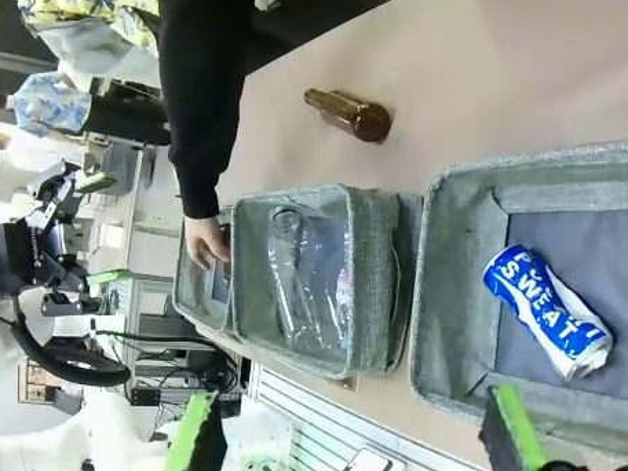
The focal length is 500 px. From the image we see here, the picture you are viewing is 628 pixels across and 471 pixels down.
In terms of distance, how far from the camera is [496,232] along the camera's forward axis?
47.1cm

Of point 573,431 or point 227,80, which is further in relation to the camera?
point 227,80

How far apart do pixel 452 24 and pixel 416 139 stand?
0.16 m

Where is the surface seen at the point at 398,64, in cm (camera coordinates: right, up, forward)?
(11.6, 24.0, 65.5)

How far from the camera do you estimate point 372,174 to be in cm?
66.7

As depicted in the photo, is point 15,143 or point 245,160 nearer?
point 245,160

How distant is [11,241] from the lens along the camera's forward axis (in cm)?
42.1

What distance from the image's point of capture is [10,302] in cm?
45.2

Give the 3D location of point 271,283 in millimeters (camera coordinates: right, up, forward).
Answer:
(-68, -76, 786)

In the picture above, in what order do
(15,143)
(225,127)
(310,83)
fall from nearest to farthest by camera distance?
(225,127) < (310,83) < (15,143)

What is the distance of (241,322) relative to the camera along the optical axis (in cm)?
75.1

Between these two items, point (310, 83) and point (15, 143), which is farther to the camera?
point (15, 143)

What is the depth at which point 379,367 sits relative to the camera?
557 mm

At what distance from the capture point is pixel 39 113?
12.781 feet

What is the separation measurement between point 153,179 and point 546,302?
4904 millimetres

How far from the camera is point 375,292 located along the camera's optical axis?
0.53 meters

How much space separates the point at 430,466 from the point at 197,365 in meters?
2.22

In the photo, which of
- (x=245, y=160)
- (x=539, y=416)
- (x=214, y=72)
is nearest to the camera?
(x=539, y=416)

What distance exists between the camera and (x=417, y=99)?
0.61 meters

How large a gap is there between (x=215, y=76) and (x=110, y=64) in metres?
0.84

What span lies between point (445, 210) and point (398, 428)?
276 mm

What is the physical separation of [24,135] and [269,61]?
14.850 ft

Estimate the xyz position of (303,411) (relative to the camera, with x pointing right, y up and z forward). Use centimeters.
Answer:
(-2.4, -35.9, 97.0)
